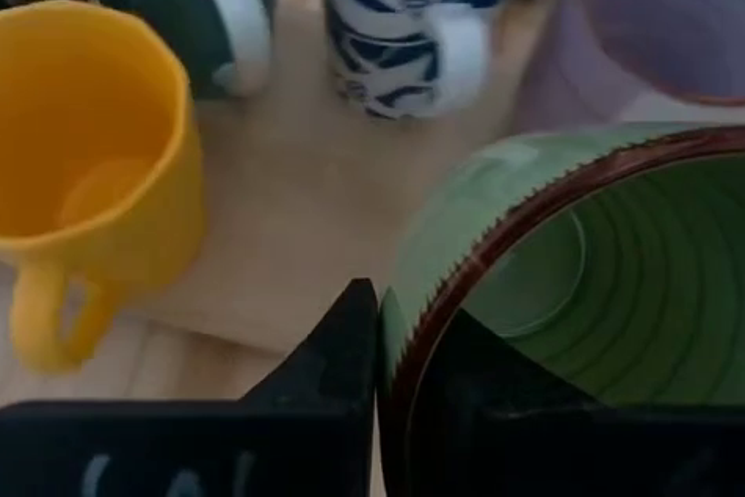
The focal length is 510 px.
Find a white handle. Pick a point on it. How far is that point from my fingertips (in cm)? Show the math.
Where the fingertips would meet: at (395, 309), depth ≈ 11.0 cm
White handle: at (455, 24), depth ≈ 18.7 cm
Ahead = object depth − fingertip depth = 18.7 − 11.0 = 7.7 cm
Right of the fingertips ≈ 2.9 cm
Down from the fingertips ≈ -9.1 cm
Distance = √(ahead² + right² + down²) = √(7.7² + 2.9² + (-9.1)²) = 12.3 cm
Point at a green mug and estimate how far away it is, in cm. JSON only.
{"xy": [632, 243], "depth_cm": 12.5}
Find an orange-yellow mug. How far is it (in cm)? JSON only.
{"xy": [43, 151], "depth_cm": 21.6}
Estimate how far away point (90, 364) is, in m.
0.262
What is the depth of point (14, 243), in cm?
14.5
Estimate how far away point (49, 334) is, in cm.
15.5
